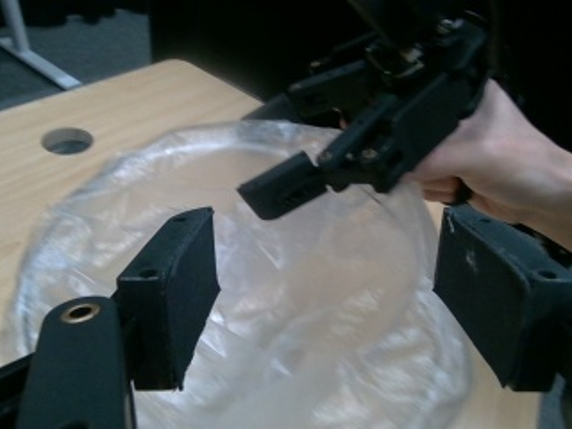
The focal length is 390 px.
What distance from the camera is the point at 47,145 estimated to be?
16.12 inches

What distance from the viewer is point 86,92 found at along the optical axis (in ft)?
1.616

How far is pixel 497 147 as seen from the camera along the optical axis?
0.193 metres

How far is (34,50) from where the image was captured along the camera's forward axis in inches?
68.48

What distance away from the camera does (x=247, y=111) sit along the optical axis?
1.797 feet

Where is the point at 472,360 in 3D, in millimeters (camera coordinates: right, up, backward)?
(162, -127, -334)

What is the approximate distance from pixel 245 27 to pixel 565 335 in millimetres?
1081

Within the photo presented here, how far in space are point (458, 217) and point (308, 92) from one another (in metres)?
0.156

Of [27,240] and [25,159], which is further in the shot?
[25,159]

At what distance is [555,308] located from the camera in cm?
6.6

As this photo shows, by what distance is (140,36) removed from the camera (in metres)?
2.090

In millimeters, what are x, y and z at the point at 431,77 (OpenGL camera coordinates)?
(65, 61, -173)

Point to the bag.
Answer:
(294,340)

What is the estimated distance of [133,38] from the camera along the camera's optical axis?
6.722 ft

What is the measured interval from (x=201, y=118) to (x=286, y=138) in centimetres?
31.9

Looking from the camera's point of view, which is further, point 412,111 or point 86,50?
point 86,50

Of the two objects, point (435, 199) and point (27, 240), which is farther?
point (27, 240)

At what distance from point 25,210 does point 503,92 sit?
1.235 ft
